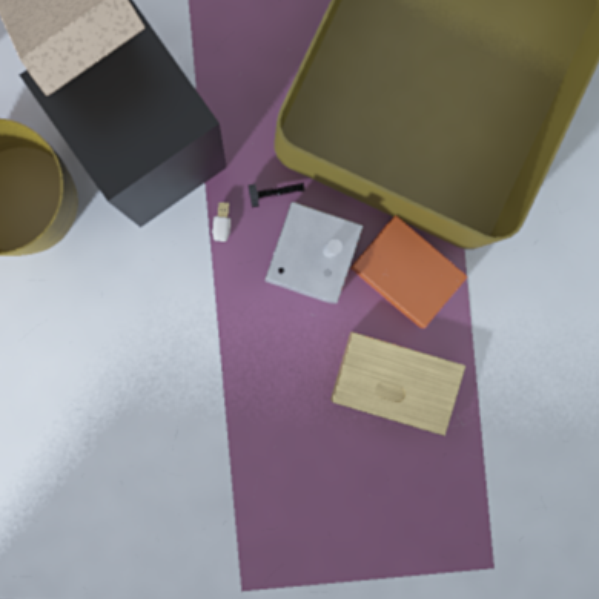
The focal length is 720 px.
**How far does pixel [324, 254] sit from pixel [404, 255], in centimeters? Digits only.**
7.0

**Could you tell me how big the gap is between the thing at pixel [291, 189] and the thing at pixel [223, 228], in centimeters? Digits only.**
1.8

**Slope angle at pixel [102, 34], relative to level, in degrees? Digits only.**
38

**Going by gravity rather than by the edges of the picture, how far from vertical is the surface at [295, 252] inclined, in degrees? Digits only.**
90

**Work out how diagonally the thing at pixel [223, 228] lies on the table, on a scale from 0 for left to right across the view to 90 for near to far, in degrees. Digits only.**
85

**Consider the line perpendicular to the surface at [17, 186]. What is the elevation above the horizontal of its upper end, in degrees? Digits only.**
90

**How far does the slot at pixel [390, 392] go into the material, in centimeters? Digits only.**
0.4

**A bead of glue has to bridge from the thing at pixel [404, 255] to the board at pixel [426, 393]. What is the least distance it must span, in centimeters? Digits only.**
2.0

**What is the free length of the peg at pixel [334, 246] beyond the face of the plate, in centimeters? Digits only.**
3.2

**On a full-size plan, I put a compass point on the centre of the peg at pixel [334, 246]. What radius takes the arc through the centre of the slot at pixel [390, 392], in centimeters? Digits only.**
12.3

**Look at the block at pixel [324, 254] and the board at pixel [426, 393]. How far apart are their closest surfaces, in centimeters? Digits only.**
2.8

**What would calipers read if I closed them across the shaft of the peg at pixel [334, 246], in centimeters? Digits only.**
1.1

